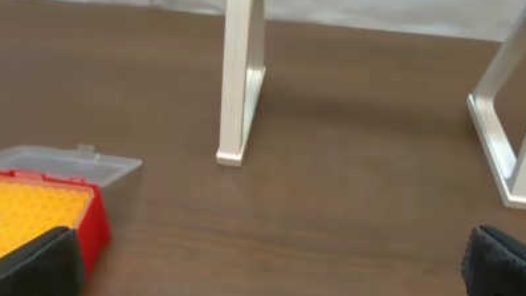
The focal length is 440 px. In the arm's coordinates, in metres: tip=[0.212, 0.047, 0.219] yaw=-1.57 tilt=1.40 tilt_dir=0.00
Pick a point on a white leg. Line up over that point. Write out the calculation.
White leg: at (517, 174)
Spot straight below the gripper: below the picture
Gap right in the picture ≈ 0.241 m
Gap up in the picture ≈ 0.225 m
Picture right, in the arm's axes = (cos(yaw), sin(yaw)) = (cos(-1.57), sin(-1.57)) = (0.001, -1.000)
Picture up, in the arm's axes = (-sin(yaw), cos(yaw)) = (1.000, 0.001)
Move = gap right × picture right + gap up × picture up = 0.241 × (0.001, -1.000) + 0.225 × (1.000, 0.001) = (0.225, -0.241) m
Goal = tip + move = (0.212, 0.047) + (0.225, -0.241) = (0.437, -0.194) m
Length of the move = √(0.225² + (-0.241)²) = 0.330 m
Lined up before the move (within 0.02 m)? 0.330 ≥ 0.02, so no
